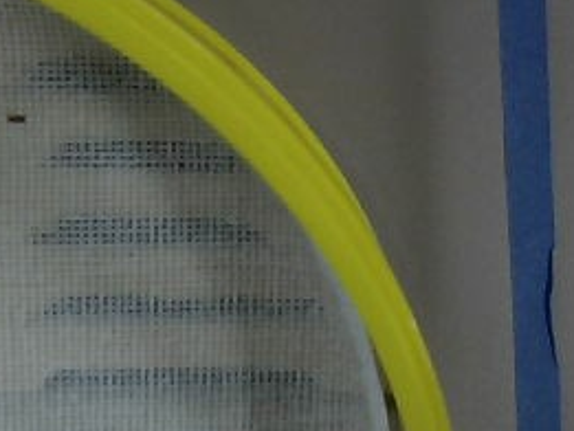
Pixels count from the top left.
The depth of point column 73, row 339 is 18.9 cm.
The camera depth at point column 335, row 366 is 18.8 cm.
The distance from the camera to point column 465, row 212 is 21.2 cm.
The actual distance between point column 73, row 339 and point column 465, row 212 is close to 8.3 cm.
